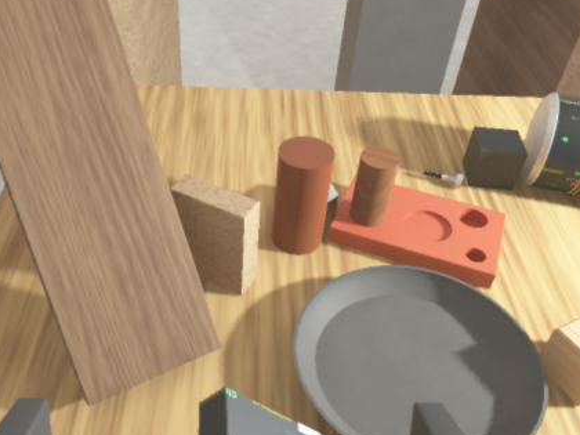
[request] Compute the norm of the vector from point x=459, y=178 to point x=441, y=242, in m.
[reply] 0.09
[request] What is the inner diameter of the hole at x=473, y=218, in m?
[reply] 0.02
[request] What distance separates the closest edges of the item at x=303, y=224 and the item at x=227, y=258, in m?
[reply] 0.03
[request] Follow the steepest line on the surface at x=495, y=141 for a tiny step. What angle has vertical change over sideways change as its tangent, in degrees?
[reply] 0
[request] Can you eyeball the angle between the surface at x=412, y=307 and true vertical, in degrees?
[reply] 90
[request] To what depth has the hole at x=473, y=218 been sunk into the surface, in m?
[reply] 0.01
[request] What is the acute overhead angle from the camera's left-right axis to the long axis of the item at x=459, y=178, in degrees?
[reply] 19
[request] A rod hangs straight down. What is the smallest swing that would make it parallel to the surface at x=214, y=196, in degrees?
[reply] 89
